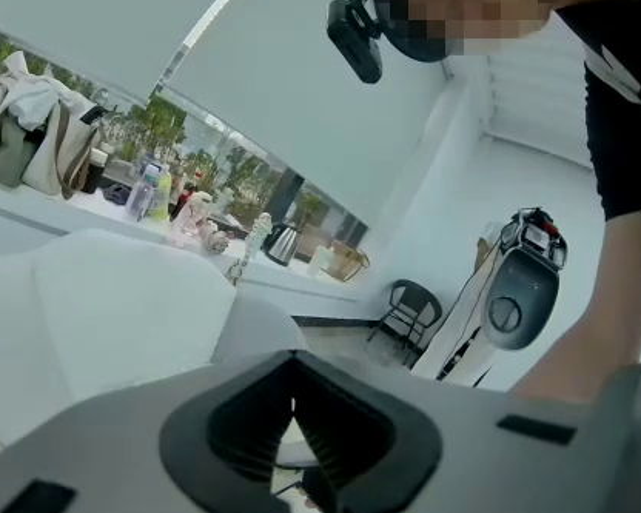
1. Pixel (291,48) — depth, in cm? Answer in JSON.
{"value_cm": 84.9}
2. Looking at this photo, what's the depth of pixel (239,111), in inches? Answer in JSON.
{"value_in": 33.6}
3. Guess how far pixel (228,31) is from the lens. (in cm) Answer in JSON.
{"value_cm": 64.9}
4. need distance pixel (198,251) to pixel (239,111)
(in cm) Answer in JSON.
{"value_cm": 62.8}
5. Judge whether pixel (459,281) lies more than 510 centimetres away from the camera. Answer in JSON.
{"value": false}
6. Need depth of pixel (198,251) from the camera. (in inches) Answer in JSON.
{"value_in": 32.5}
